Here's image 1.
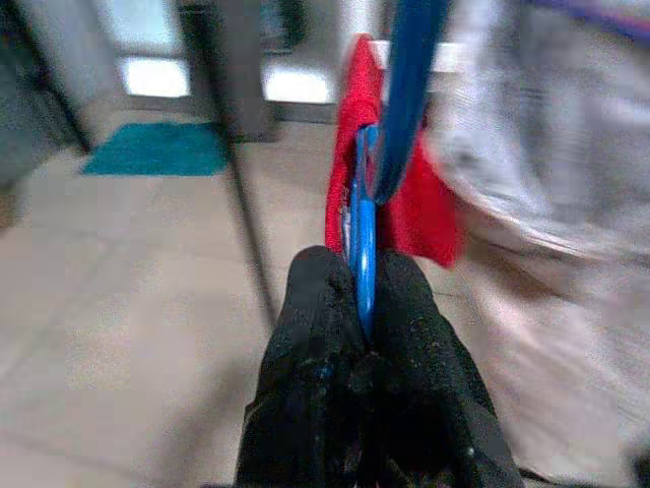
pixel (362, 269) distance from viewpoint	0.081 metres
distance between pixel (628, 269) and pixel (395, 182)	0.340 metres
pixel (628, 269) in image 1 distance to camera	0.315 metres
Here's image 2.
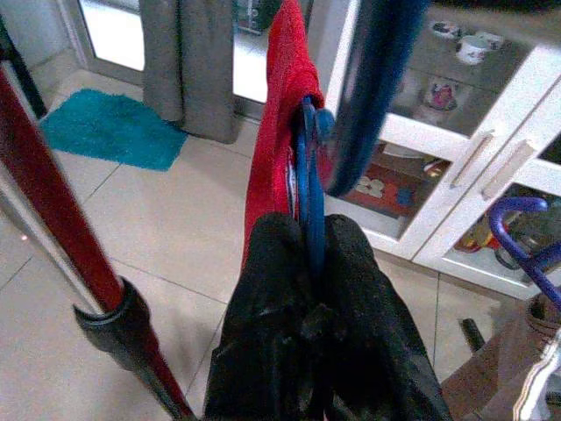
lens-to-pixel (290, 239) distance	0.075 metres
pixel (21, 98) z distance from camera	0.114 metres
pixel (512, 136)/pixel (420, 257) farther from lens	pixel (420, 257)
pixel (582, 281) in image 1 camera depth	0.351 metres
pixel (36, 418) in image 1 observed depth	0.886 metres
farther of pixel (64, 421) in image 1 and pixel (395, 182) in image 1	pixel (64, 421) in image 1
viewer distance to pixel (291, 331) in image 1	0.064 metres
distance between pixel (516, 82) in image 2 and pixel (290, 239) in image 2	0.690 metres
